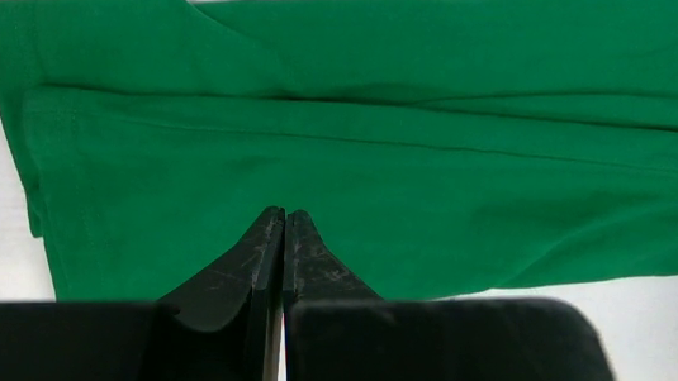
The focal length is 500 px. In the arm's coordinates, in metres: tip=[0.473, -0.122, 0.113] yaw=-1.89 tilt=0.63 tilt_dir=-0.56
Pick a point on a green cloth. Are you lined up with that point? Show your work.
Green cloth: pixel (507, 138)
Going straight down, the gripper lands at: (262, 143)
Offset right in the picture ≈ 0.122 m
Offset up in the picture ≈ -0.003 m
Picture right, in the arm's axes = (cos(yaw), sin(yaw)) = (cos(-1.89), sin(-1.89)) = (-0.314, -0.949)
Picture up, in the arm's axes = (-sin(yaw), cos(yaw)) = (0.949, -0.314)
Move = offset right · picture right + offset up · picture up = 0.122 · (-0.314, -0.949) + (-0.003) · (0.949, -0.314) = (-0.041, -0.115) m
Goal = tip + move = (0.473, -0.122) + (-0.041, -0.115) = (0.432, -0.237) m
Length of the move = √((-0.041)² + (-0.115)²) = 0.122 m
Lined up (within 0.02 m)? 0.122 ≥ 0.02, so no
